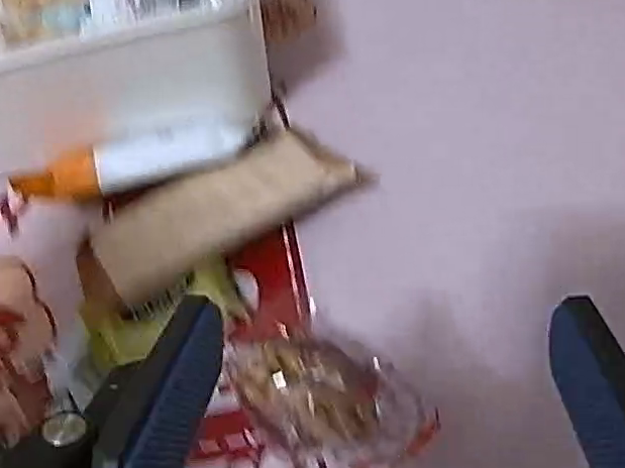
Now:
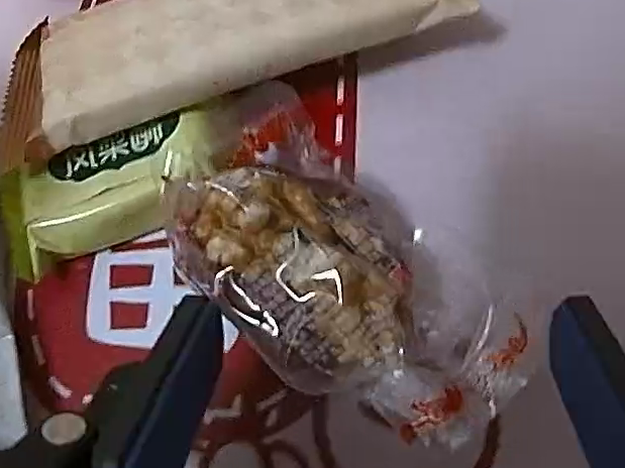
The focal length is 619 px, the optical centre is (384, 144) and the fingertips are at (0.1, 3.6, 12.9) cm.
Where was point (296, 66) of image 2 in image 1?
[257, 233]
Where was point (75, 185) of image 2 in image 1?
[141, 326]
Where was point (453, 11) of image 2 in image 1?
[342, 178]
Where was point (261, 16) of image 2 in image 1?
[227, 205]
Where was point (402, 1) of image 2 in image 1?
[307, 180]
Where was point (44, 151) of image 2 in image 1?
[121, 311]
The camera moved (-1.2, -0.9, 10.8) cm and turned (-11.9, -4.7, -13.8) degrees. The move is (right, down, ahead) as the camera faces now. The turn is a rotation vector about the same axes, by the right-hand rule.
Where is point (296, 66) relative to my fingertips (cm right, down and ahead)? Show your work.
Match in image 1: (257, 233)
Lens distortion: too large to triangulate
Estimated depth ≈ 15.1 cm
Right of the camera = (x - centre x) · depth / focal length = (296 - 384) · 15.1 / 619 = -2.1 cm
Down from the camera = (y - centre y) · depth / focal length = (66 - 144) · 15.1 / 619 = -1.9 cm
From the fingertips = (right, down, depth) - fingertips = (-2.1, -1.9, 15.1) - (0.1, 3.6, 12.9) = (-2.2, -5.5, 2.2) cm
Would the fingertips close on that exact spot? no
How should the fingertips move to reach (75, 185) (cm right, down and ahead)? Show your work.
Match in image 1: (141, 326)
Lens distortion: noticeable, but triangulation still works here
Corrected for the turn = (141, 326) rotated by (11.9, 4.7, 13.8) degrees = (184, 138)
Disparity in x = 184 - 75 = 109 px
Pixels from centre = 184 - 384 = -200 px
Depth = (focal length · move right - pixels from centre · move ahead) / disparity = (619 · (-1.2) - (-200) · 10.8) / 109 = (-742.8 - (-2160)) / 109 = 1417.2 / 109 = 13.0 cm
Right of the camera ≈ -7.1 cm
Down from the camera ≈ 0.9 cm
From the fingertips = (right, down, depth) - fingertips = (-7.1, 0.9, 13.0) - (0.1, 3.6, 12.9) = (-7.2, -2.7, 0.1) cm
Would the fingertips close on that exact spot? no
